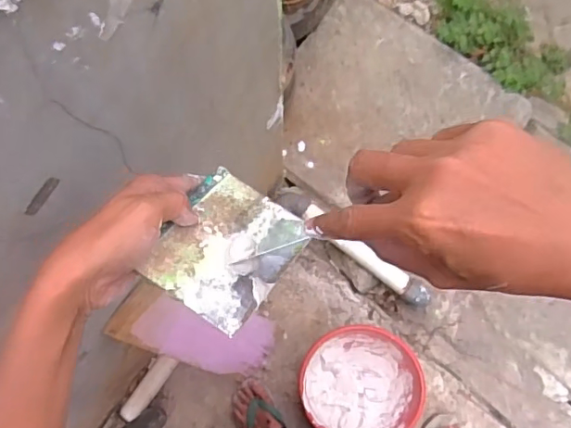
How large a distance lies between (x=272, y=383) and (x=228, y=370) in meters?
0.166

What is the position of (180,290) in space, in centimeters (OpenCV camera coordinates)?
(-6.6, 4.8, 33.2)

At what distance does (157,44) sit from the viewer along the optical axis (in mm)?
402

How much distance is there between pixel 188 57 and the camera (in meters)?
0.469

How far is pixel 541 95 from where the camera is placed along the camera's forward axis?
4.754ft

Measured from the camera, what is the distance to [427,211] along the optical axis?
24.8cm

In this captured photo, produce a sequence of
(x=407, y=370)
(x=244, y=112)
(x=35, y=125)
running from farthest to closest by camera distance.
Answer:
(x=407, y=370)
(x=244, y=112)
(x=35, y=125)

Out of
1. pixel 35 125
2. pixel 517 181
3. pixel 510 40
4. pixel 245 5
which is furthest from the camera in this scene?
pixel 510 40

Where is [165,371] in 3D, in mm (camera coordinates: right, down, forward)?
(-267, 350, 1165)

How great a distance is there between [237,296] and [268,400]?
0.895 metres

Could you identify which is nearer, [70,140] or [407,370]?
[70,140]

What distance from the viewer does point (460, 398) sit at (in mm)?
1192

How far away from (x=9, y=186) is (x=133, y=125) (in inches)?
5.24

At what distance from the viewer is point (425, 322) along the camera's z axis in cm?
128.9

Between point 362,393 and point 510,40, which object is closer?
point 362,393

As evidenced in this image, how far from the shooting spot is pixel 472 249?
0.819 feet

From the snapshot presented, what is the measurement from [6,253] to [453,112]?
116.6 cm

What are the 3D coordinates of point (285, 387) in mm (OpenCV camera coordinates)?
(-2, 388, 1201)

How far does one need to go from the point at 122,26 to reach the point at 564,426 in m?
1.331

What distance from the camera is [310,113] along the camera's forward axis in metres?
1.348

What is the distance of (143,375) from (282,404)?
314 mm

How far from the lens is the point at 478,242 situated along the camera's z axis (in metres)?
0.247

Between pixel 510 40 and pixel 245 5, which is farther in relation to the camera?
pixel 510 40
